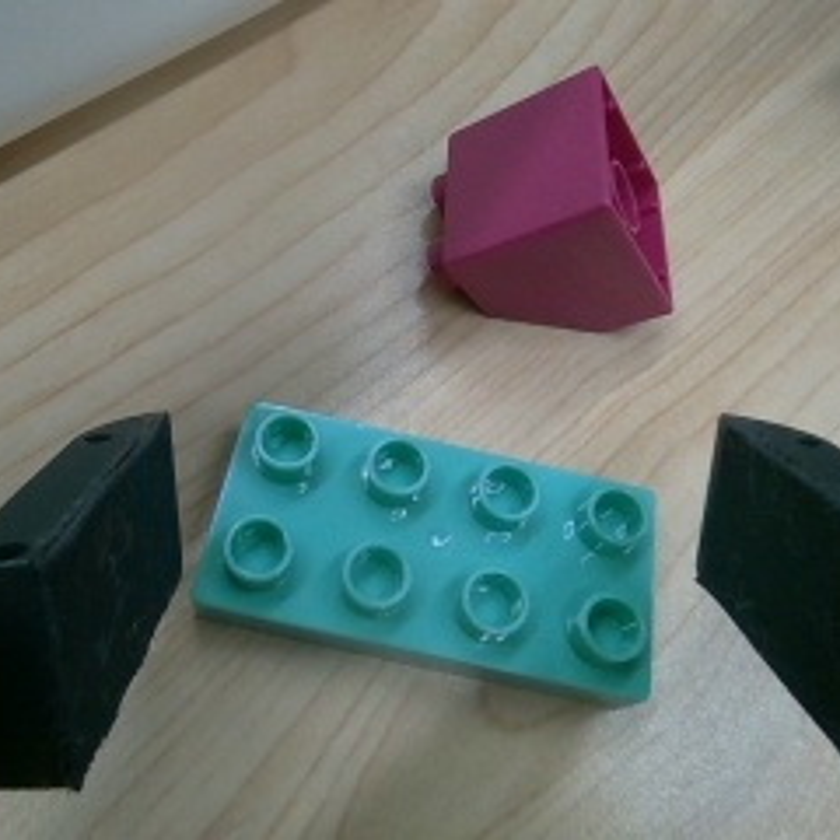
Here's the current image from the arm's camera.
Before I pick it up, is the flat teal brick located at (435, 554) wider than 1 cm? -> Yes
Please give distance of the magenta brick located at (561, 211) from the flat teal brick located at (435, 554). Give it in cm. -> 5.5 cm
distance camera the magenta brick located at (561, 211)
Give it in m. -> 0.116 m
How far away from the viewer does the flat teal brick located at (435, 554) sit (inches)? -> 4.2 in
